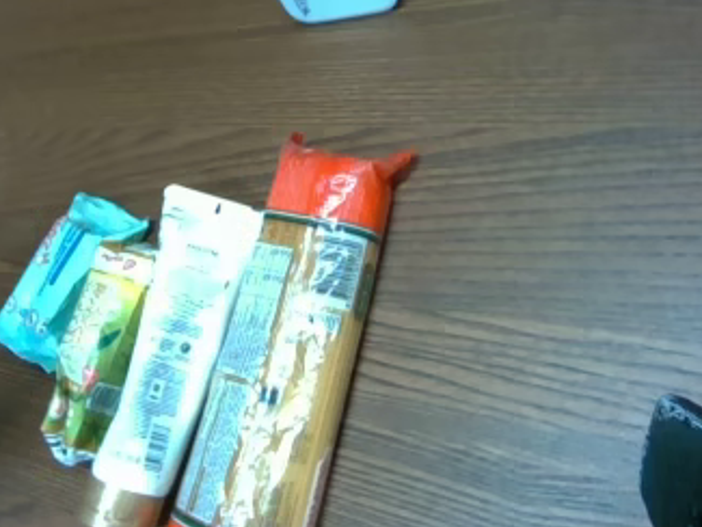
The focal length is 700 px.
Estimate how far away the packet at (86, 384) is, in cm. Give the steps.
True size ~ 14.0 cm
Endpoints: (66, 465), (121, 247)
Apparent size = sqrt((121 - 66)**2 + (465 - 247)**2) = 225 px
Distance = focal length * true size / apparent size = 700 * 14.0 / 225 = 43.6 cm
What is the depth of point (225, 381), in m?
0.407
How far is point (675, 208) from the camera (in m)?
0.374
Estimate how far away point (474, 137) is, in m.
0.444
